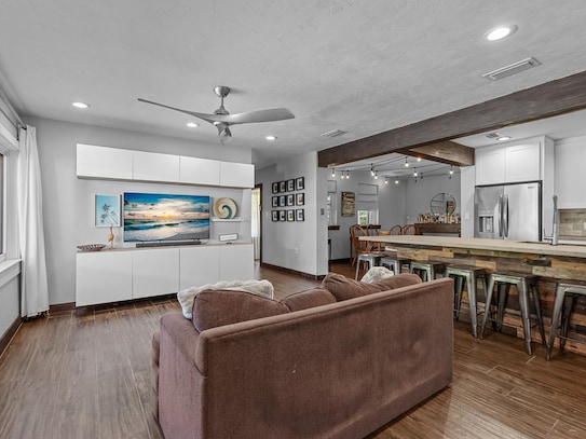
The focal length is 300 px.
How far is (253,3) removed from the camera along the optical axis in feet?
5.93

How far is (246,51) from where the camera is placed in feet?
7.56

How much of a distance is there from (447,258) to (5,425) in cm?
418

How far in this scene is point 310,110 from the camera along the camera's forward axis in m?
3.58

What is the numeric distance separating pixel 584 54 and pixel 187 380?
140 inches

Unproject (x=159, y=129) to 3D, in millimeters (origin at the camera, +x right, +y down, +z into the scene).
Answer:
(-1921, -1284, 4289)

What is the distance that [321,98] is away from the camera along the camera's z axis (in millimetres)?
3239

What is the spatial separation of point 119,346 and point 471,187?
6103 millimetres

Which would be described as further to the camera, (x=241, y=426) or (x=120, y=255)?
(x=120, y=255)

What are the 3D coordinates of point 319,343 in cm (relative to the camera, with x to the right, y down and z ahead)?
(12, 57, 138)

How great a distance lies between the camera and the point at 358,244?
7.01 meters

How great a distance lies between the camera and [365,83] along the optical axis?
2.90 m

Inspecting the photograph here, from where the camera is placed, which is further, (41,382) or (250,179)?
(250,179)

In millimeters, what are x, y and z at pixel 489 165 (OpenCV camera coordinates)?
(3501, -964, 5482)

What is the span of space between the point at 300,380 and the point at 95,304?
3.63m

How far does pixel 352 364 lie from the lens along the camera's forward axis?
1.50 metres

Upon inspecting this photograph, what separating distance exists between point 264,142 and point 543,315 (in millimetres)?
4243

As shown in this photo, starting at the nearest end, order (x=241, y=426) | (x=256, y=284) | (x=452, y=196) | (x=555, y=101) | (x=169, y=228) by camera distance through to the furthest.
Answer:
(x=241, y=426)
(x=256, y=284)
(x=555, y=101)
(x=169, y=228)
(x=452, y=196)

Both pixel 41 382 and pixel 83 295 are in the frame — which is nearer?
pixel 41 382

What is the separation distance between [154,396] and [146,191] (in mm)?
3338

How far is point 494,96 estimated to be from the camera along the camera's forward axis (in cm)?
325

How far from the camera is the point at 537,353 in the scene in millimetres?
2726

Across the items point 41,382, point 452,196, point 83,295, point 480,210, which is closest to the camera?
point 41,382
